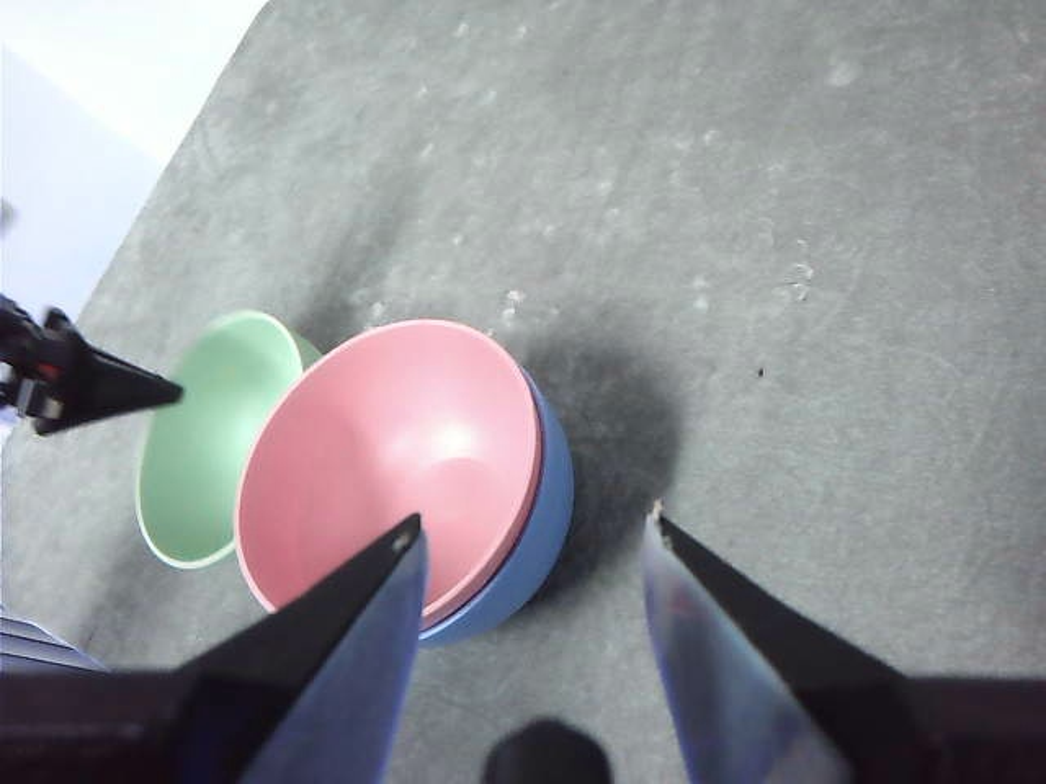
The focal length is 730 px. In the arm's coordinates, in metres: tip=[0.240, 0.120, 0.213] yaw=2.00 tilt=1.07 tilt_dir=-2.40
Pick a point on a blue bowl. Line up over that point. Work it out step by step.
Blue bowl: at (540, 518)
Where the gripper would land: (790, 738)
Error right in the image ≈ -0.074 m
Error up in the image ≈ 0.079 m
Image right, in the arm's axes = (cos(yaw), sin(yaw)) = (cos(2.00), sin(2.00)) = (-0.416, 0.909)
Image up, in the arm's axes = (-sin(yaw), cos(yaw)) = (-0.909, -0.416)
Move = error right · image right + error up · image up = -0.074 · (-0.416, 0.909) + 0.079 · (-0.909, -0.416) = (-0.041, -0.100) m
Target = tip + move = (0.240, 0.120) + (-0.041, -0.100) = (0.199, 0.020) m
Length of the move = √((-0.041)² + (-0.100)²) = 0.108 m
Already lined up (within 0.02 m)? 0.108 ≥ 0.02, so no
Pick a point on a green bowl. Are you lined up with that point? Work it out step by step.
Green bowl: at (205, 433)
Where the gripper would land: (790, 738)
Error right in the image ≈ -0.325 m
Error up in the image ≈ 0.197 m
Image right, in the arm's axes = (cos(yaw), sin(yaw)) = (cos(2.00), sin(2.00)) = (-0.416, 0.909)
Image up, in the arm's axes = (-sin(yaw), cos(yaw)) = (-0.909, -0.416)
Move = error right · image right + error up · image up = -0.325 · (-0.416, 0.909) + 0.197 · (-0.909, -0.416) = (-0.044, -0.377) m
Target = tip + move = (0.240, 0.120) + (-0.044, -0.377) = (0.196, -0.257) m
Length of the move = √((-0.044)² + (-0.377)²) = 0.380 m
Lined up (within 0.02 m)? 0.380 ≥ 0.02, so no
